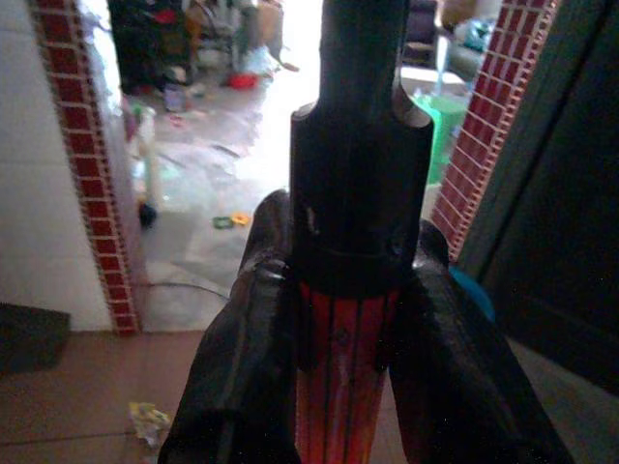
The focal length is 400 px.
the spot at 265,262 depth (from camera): 74 mm
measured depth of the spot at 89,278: 938 mm
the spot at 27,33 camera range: 652 mm
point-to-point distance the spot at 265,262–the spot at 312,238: 11 mm
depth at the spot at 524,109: 912 mm
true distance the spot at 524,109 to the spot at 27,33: 1001 mm
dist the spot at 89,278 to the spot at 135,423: 352 mm
